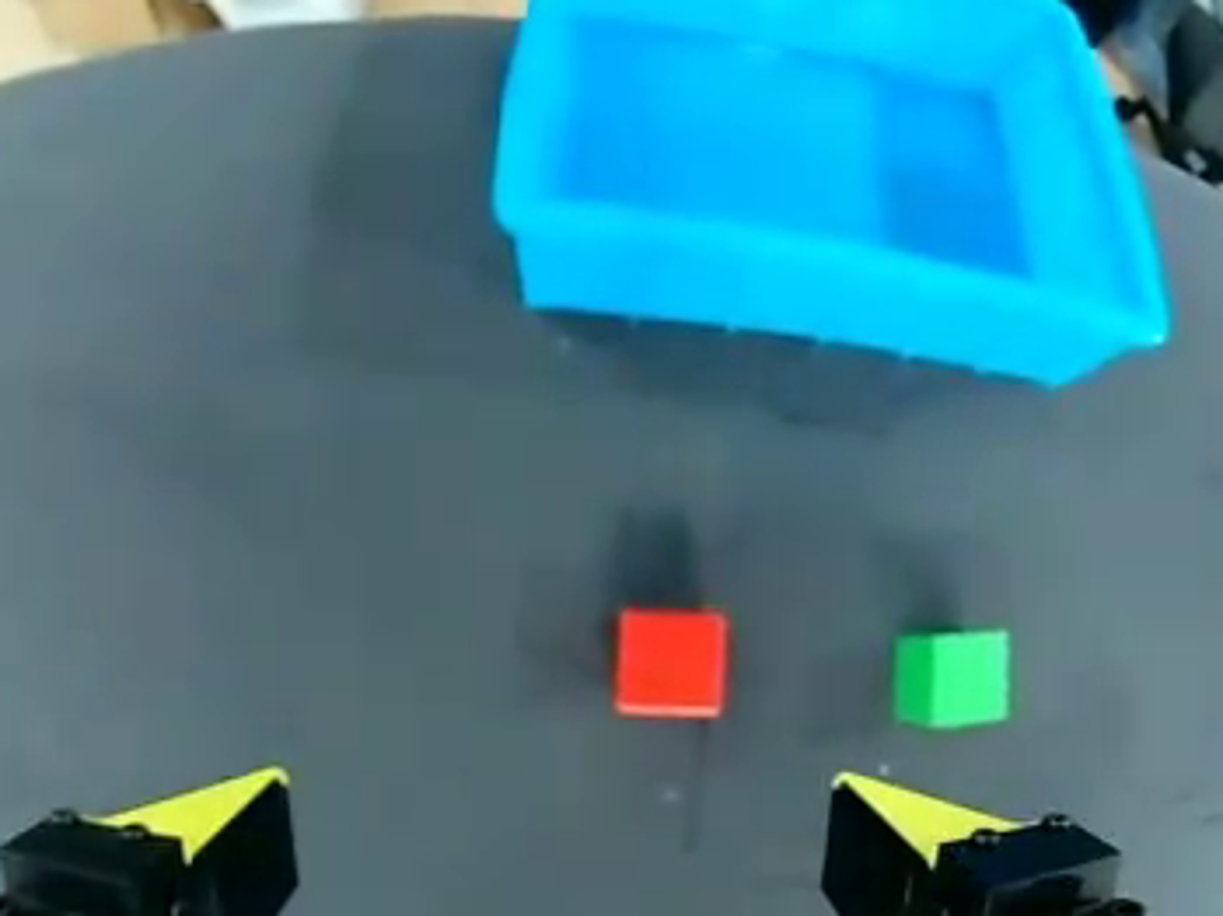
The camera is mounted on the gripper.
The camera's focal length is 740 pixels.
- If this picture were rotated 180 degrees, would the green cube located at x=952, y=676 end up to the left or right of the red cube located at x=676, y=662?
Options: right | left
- left
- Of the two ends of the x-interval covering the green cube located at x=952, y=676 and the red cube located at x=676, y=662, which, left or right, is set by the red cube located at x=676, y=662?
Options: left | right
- left
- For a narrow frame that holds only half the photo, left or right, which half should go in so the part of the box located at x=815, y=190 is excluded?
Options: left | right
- left
